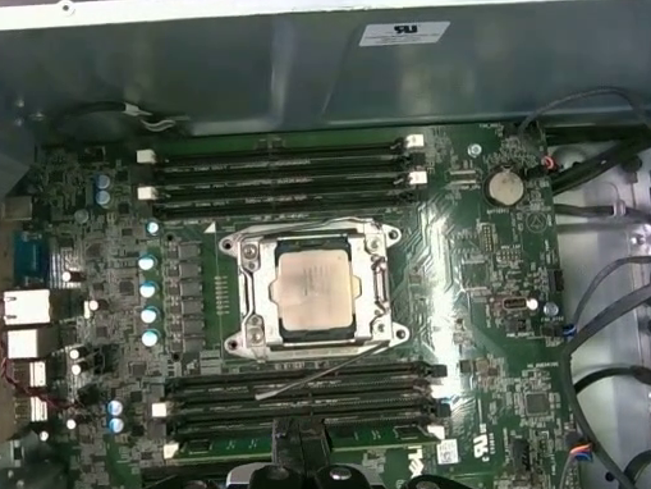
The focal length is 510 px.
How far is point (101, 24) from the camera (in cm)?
14.3
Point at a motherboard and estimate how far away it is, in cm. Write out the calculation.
Location: (234, 265)
Edges: (59, 322), (563, 322)
Span in the image = 563 - 59 = 504 px
Physical span ≈ 28.4 cm
Distance = focal length · physical span / span in the image = 510 · 28.4 / 504 = 28.7 cm
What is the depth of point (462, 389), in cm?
28.3
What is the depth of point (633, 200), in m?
0.309
